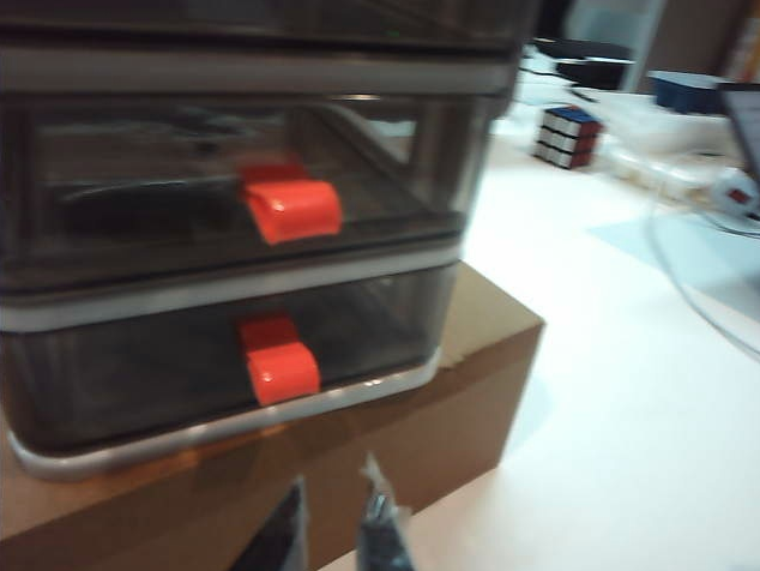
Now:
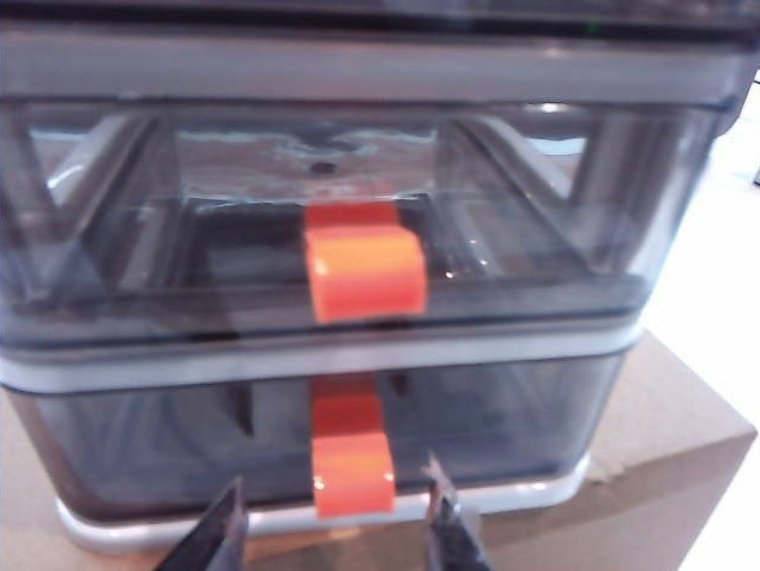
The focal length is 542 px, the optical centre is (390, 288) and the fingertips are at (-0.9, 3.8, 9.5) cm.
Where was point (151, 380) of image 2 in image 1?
[125, 313]
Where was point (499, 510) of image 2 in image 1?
[384, 395]
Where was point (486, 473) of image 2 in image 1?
[371, 369]
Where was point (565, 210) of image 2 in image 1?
[407, 170]
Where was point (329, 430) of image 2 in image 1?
[259, 345]
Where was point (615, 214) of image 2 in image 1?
[439, 172]
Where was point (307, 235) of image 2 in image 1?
[247, 188]
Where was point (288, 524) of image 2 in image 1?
[228, 428]
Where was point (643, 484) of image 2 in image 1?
[477, 366]
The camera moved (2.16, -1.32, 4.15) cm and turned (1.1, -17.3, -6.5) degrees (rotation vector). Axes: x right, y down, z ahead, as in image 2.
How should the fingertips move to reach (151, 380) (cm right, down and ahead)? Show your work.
In image 1: (125, 313)
Lens distortion: small
Without the rotation = (125, 313) rotated by (-1.1, 17.3, 6.5) degrees = (305, 302)
Parallax in x = 305 - 151 = 154 px
Pixels from centre = 305 - 390 = -85 px
Depth = (focal length × move right - pixels from centre × move ahead) / parallax = (542 × 2.16 - (-85) × 4.15) / 154 = (1170.72 - (-352.75)) / 154 = 1523.47 / 154 = 9.9 cm
Right of the camera = (x - centre x) × depth / focal length = (151 - 390) × 9.9 / 542 = -4.4 cm
Down from the camera = (y - centre y) × depth / focal length = (380 - 288) × 9.9 / 542 = 1.7 cm
Offset = (right, down, depth) - fingertips = (-4.4, 1.7, 9.9) - (-0.9, 3.8, 9.5) = (-3.5, -2.1, 0.4) cm
Would closing now pinch that exact spot? maybe
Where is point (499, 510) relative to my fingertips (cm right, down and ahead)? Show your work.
In image 1: (384, 395)
Lens distortion: small
Without the rotation = (384, 395) rotated by (-1.1, 17.3, 6.5) degrees = (539, 419)
Parallax in y = 419 - 510 = -91 px
Pixels from centre = 419 - 288 = 131 px
Depth = (focal length × move down - pixels from centre × move ahead) / parallax = (542 × (-1.32) - 131 × 4.15) / (-91) = (-715.44 - 543.65) / (-91) = -1259.09 / (-91) = 13.8 cm
Right of the camera = (x - centre x) × depth / focal length = (499 - 390) × 13.8 / 542 = 2.8 cm
Down from the camera = (y - centre y) × depth / focal length = (510 - 288) × 13.8 / 542 = 5.7 cm
Offset = (right, down, depth) - fingertips = (2.8, 5.7, 13.8) - (-0.9, 3.8, 9.5) = (3.7, 1.9, 4.3) cm
Would closing now pinch that exact spot? no
